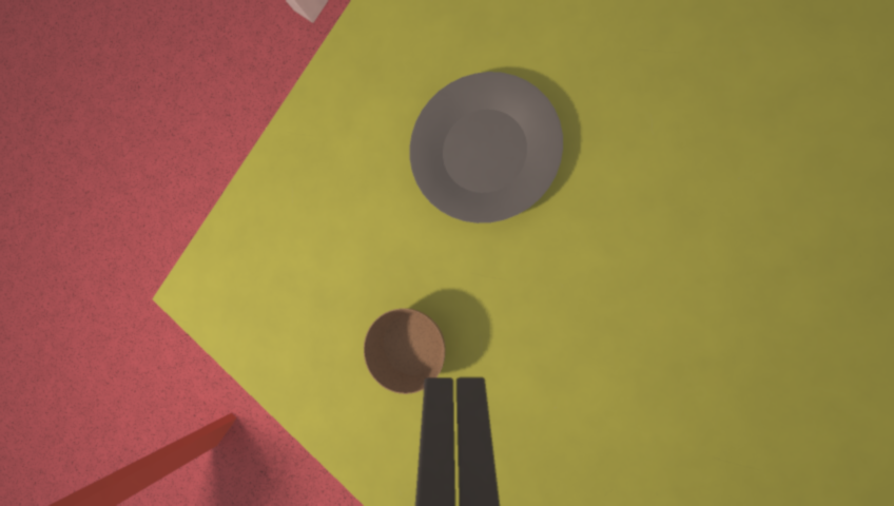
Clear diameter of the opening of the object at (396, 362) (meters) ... 0.099
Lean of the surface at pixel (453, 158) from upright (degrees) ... 90
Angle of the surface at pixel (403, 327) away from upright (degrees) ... 90
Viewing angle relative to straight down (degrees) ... 11
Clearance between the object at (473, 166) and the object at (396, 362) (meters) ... 0.124
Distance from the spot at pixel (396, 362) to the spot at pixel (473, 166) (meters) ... 0.276
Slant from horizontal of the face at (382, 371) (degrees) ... 76
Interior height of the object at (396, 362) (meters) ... 0.040
